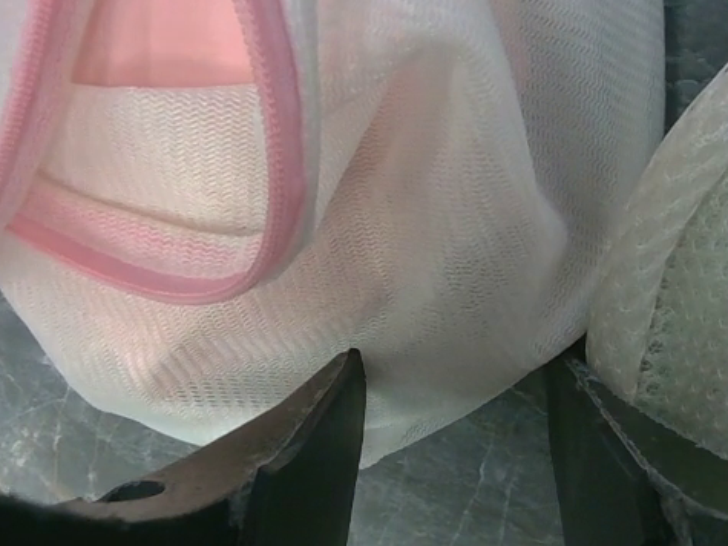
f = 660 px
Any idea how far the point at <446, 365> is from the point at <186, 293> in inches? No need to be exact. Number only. 2
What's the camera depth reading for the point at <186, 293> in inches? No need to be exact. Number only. 5
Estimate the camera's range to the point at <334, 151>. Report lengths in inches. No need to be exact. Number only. 5
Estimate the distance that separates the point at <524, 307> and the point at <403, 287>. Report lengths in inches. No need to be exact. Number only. 1
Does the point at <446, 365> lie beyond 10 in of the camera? no
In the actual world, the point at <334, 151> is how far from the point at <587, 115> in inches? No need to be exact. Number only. 2
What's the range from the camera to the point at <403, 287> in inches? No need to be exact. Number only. 5
